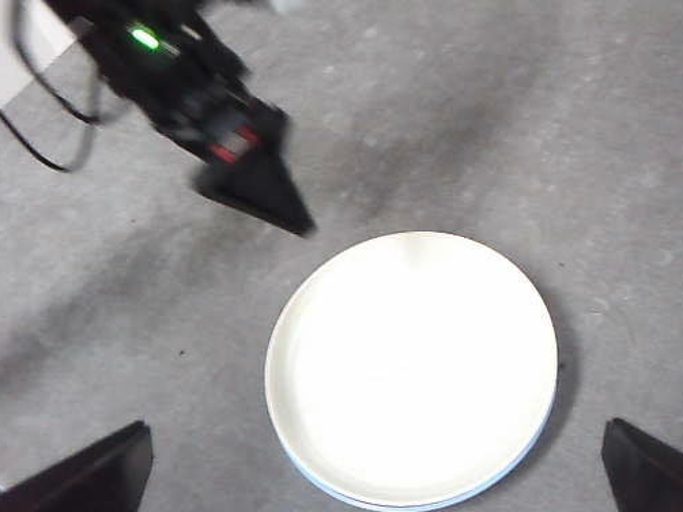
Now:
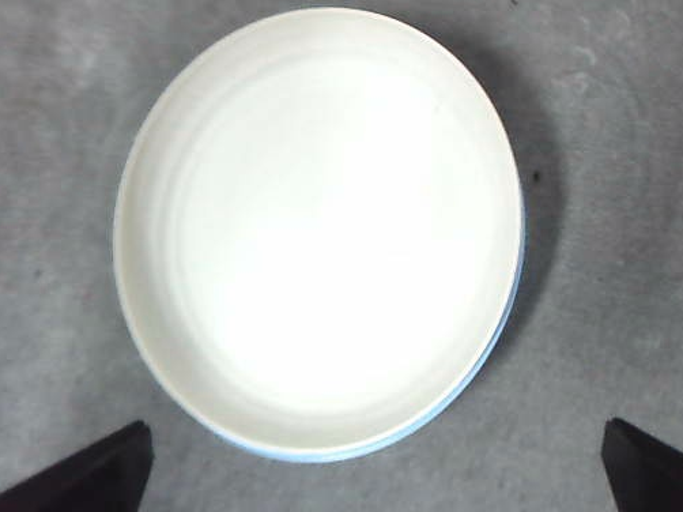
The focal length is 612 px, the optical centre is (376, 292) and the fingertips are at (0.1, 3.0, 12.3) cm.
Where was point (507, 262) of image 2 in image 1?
[542, 396]
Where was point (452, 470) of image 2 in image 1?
out of view
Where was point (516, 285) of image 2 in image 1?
[545, 419]
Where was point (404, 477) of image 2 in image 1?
out of view
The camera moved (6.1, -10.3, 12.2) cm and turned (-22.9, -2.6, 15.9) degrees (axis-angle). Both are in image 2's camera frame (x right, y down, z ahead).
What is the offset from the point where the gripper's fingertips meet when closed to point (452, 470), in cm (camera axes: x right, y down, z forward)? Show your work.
Same point in image 1: out of view, so can't triangulate
Estimated depth ≈ 27.7 cm
Right of the camera = (x - centre x) · depth / focal length = (452 - 376) · 27.7 / 612 = 3.4 cm
Down from the camera = (y - centre y) · depth / focal length = (470 - 292) · 27.7 / 612 = 8.1 cm
Offset = (right, down, depth) - fingertips = (3.4, 8.1, 27.7) - (0.1, 3.0, 12.3) = (3.3, 5.1, 15.4) cm
Is that point where the fingertips would close? no
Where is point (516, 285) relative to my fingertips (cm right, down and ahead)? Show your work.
Same point in image 1: (545, 419)
Lens distortion: small
Without the rotation = (545, 419) rotated by (22.9, 2.6, -15.9) degrees = (572, 117)
Disparity in y = 117 - 285 = -168 px
Pixels from centre = 117 - 292 = -175 px
Depth = (focal length · move down - pixels from centre · move ahead) / disparity = (612 · (-10.3) - (-175) · 12.2) / (-168) = (-6303.6 - (-2135)) / (-168) = -4168.6 / (-168) = 24.8 cm
Right of the camera = (x - centre x) · depth / focal length = (516 - 376) · 24.8 / 612 = 5.7 cm
Down from the camera = (y - centre y) · depth / focal length = (285 - 292) · 24.8 / 612 = -0.3 cm
Offset = (right, down, depth) - fingertips = (5.7, -0.3, 24.8) - (0.1, 3.0, 12.3) = (5.6, -3.3, 12.5) cm
Is that point where the fingertips would close? no
